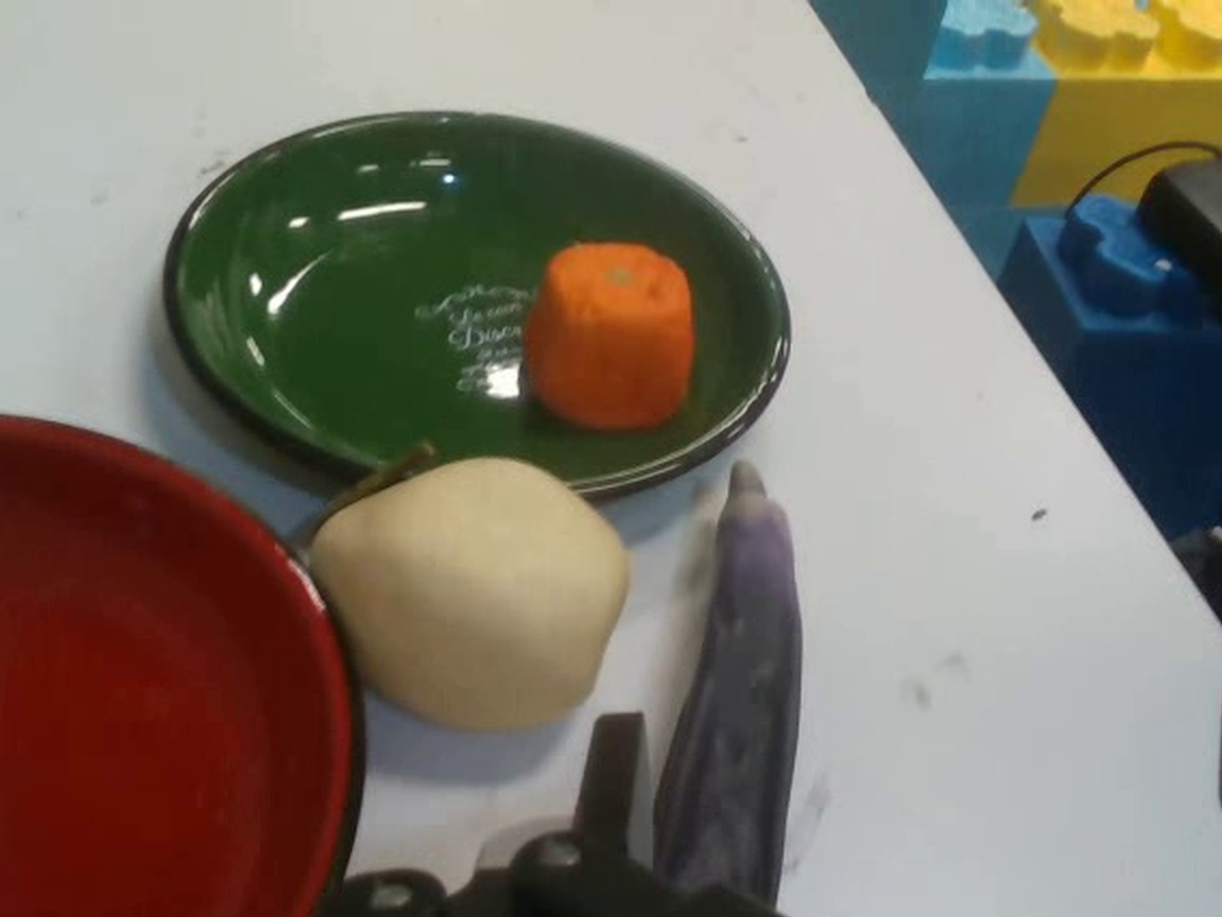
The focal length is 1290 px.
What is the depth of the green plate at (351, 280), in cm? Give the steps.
Real size ≈ 22.0 cm
Edge pixels: (167, 273), (787, 327)
Size in pixels = sqrt((787 - 167)^2 + (327 - 273)^2) = 622 px
Distance from the camera = focal length * real size / size in pixels = 1290 * 22.0 / 622 = 45.6 cm
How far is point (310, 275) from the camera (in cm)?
50.0
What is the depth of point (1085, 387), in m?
1.072
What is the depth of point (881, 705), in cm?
41.8
